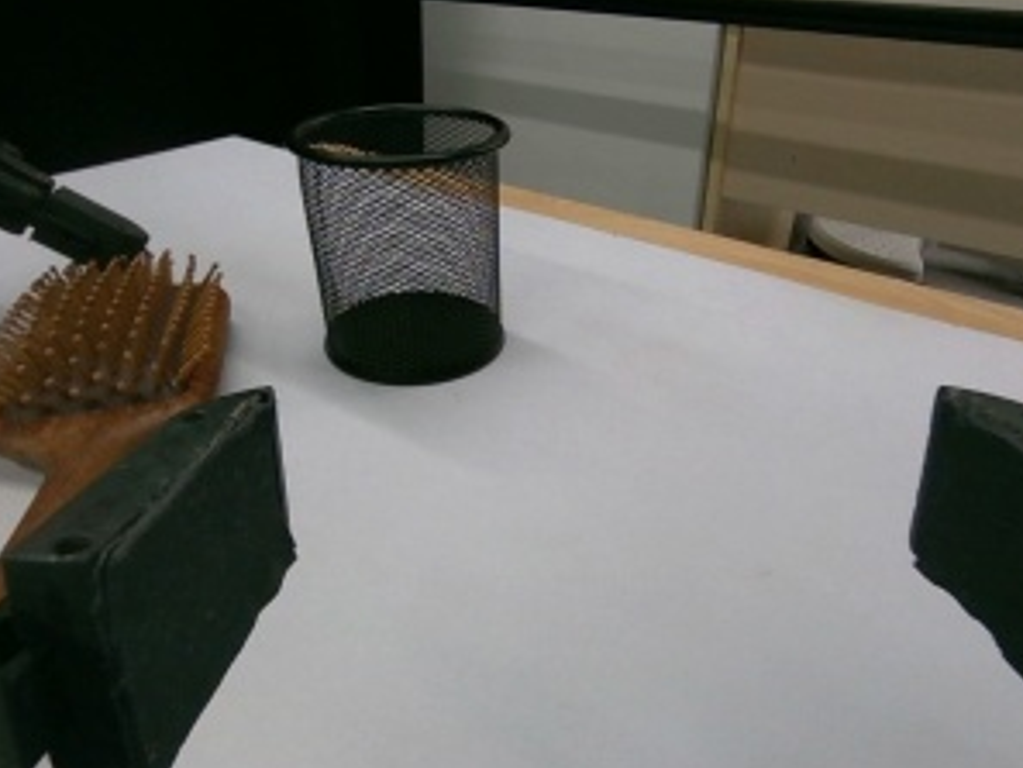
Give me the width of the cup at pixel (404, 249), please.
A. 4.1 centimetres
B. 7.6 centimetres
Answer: B
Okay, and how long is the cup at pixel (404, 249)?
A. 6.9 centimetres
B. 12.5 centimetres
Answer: B
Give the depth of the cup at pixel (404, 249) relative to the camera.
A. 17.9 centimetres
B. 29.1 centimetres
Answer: B
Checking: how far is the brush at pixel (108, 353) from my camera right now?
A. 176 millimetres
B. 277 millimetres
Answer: B
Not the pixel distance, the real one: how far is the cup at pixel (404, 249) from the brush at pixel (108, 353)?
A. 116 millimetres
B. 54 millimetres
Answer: A
